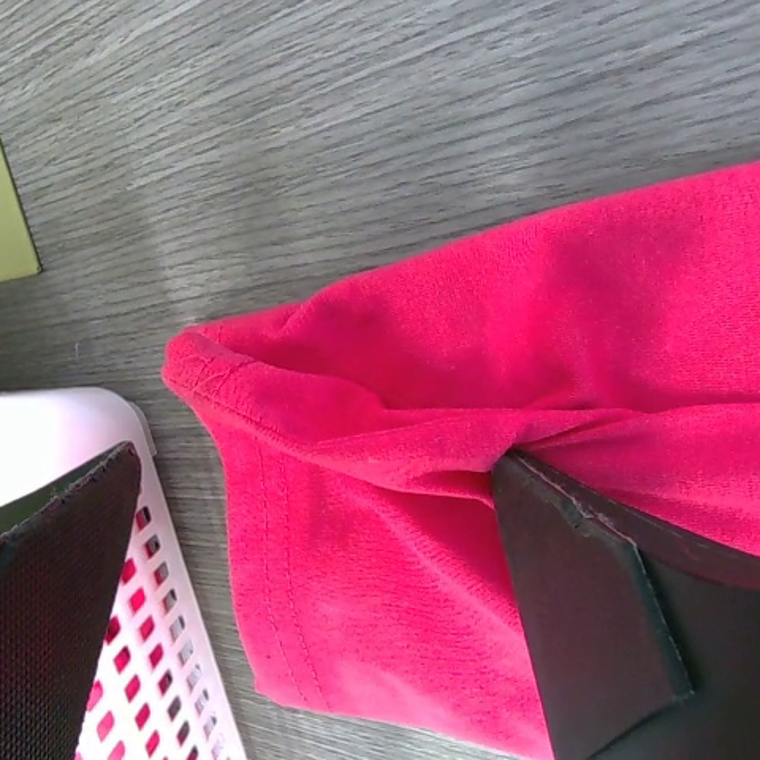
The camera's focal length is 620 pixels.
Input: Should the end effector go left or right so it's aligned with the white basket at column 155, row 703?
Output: left
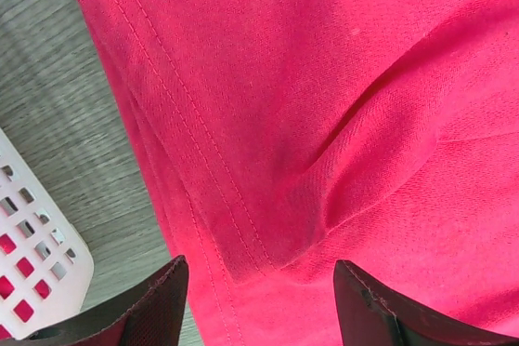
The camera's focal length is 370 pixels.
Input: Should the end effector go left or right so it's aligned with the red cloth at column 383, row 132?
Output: right
